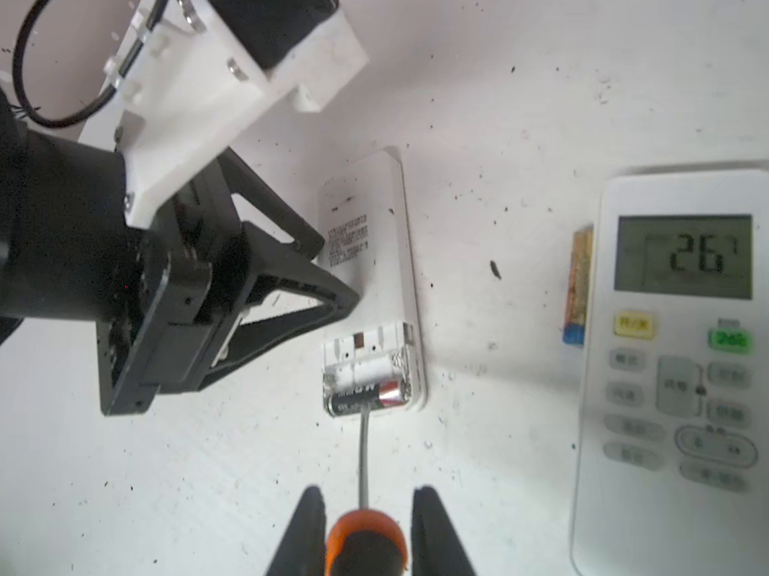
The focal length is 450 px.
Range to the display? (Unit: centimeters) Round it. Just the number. 15
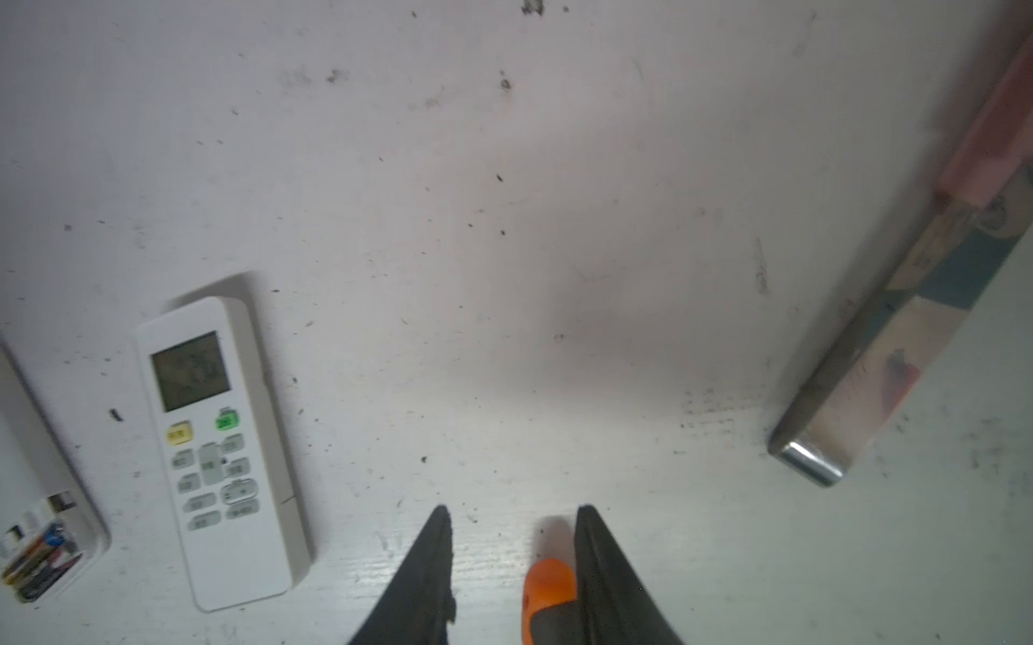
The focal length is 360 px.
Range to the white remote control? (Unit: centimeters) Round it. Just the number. 16
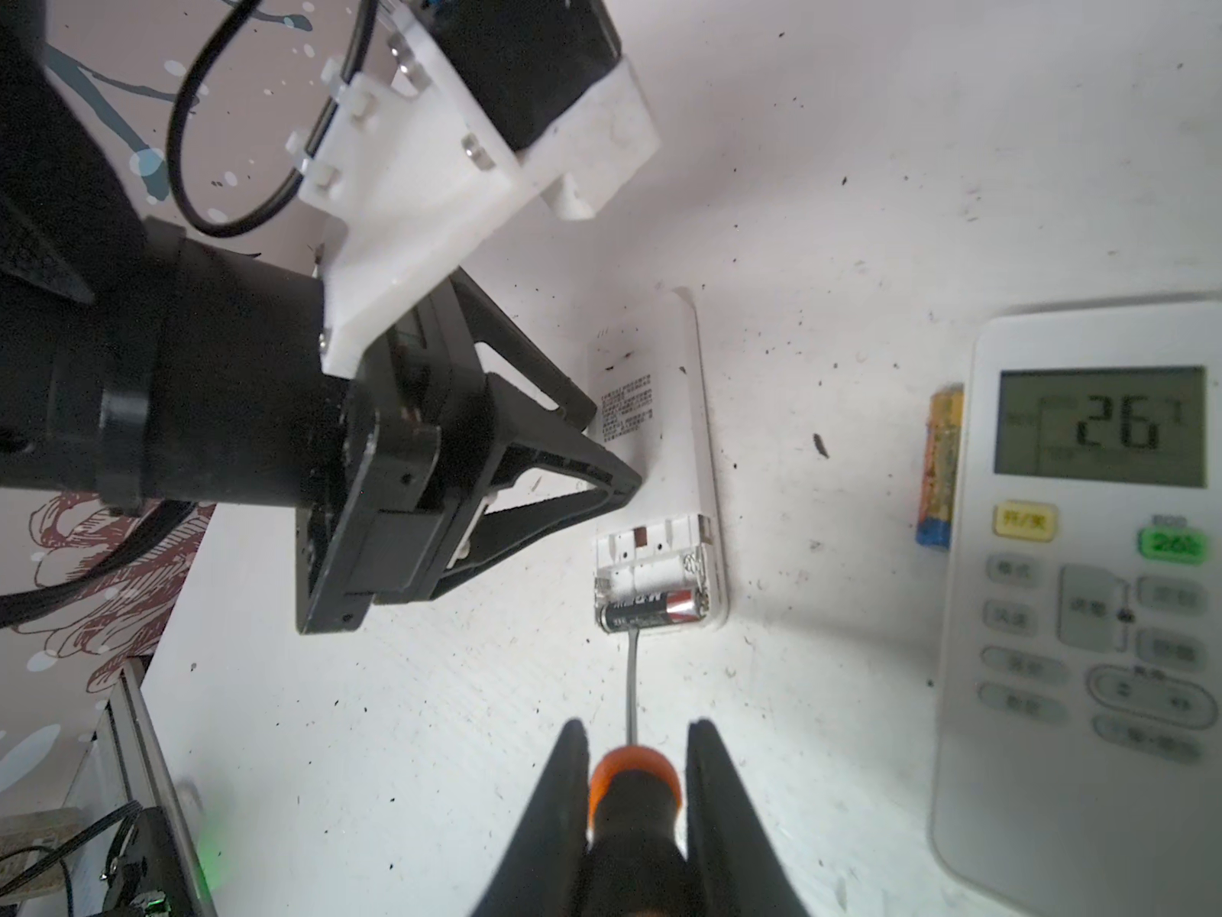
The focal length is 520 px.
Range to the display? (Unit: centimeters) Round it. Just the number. 12
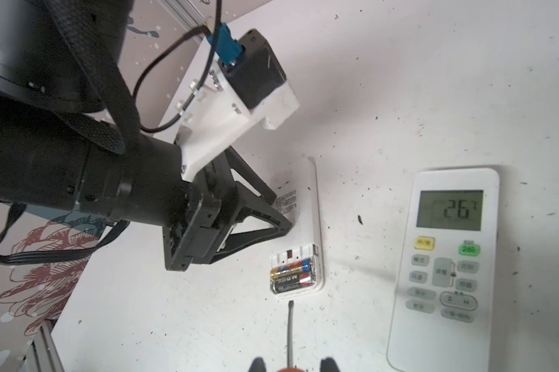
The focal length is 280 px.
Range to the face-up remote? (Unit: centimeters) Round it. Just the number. 16
